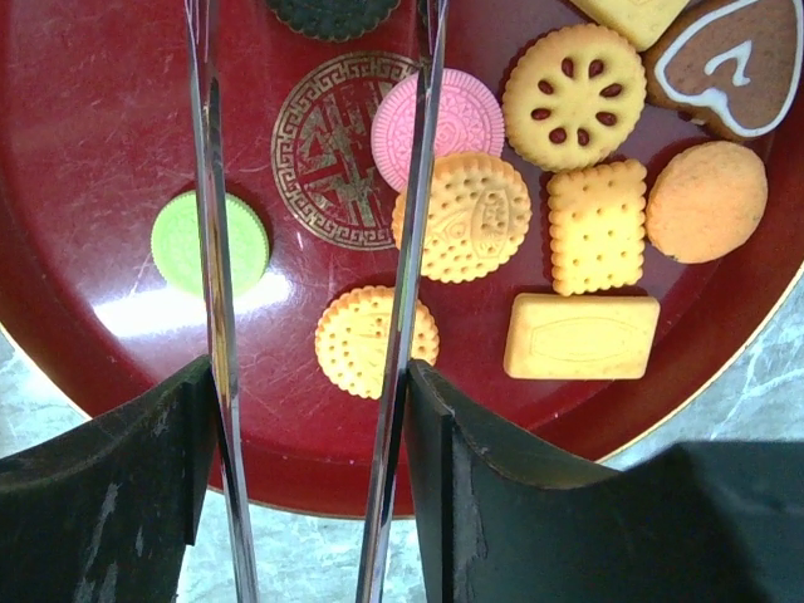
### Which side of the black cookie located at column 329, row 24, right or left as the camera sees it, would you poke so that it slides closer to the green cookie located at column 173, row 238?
right

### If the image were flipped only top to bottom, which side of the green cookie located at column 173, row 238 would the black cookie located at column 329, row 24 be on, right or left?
right

